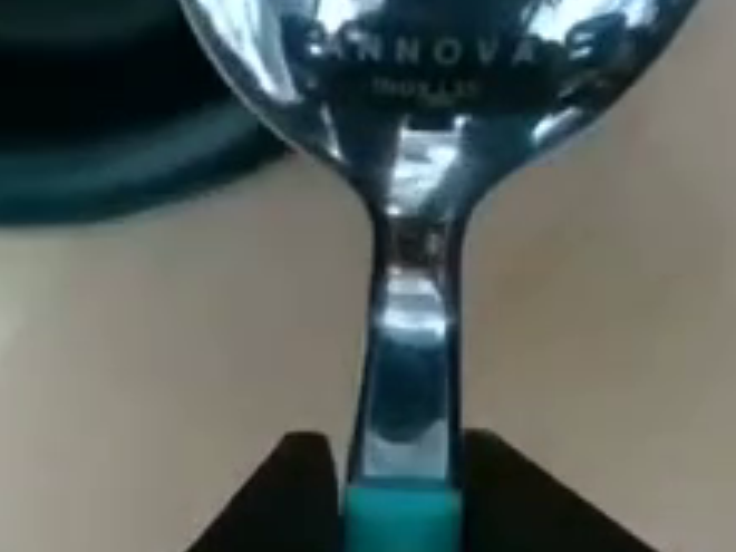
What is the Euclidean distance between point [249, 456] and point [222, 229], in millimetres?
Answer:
Looks like 33 mm.
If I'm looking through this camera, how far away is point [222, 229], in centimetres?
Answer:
About 15.1 cm from the camera.
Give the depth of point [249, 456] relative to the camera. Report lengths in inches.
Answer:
About 6.1 in from the camera.
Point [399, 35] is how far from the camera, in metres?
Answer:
I'd say 0.093 m.
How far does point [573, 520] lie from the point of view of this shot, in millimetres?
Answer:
Roughly 85 mm from the viewpoint.
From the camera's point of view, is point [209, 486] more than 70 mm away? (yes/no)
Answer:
Yes.
